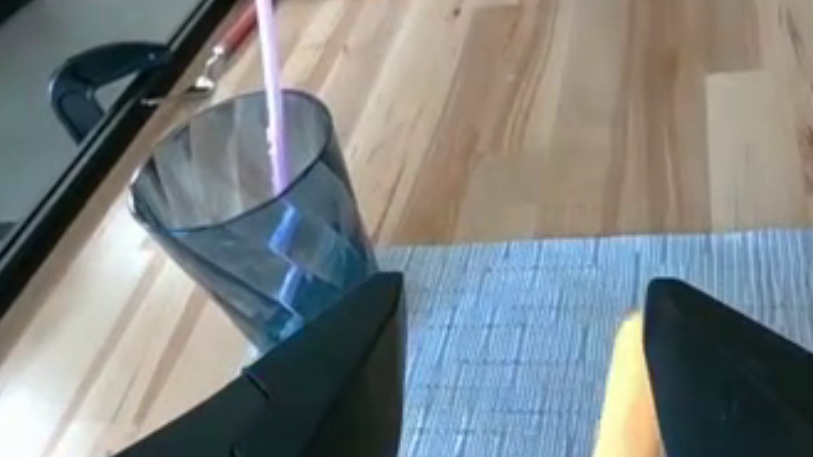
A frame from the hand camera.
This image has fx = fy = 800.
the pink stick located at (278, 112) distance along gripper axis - 266 mm
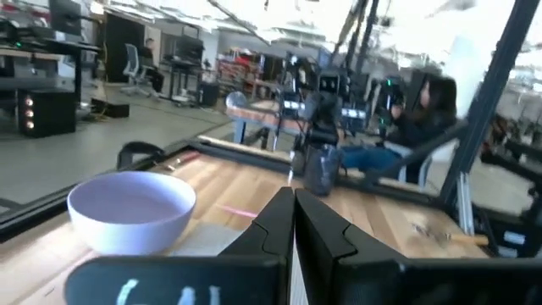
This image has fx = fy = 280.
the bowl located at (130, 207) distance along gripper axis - 275 mm
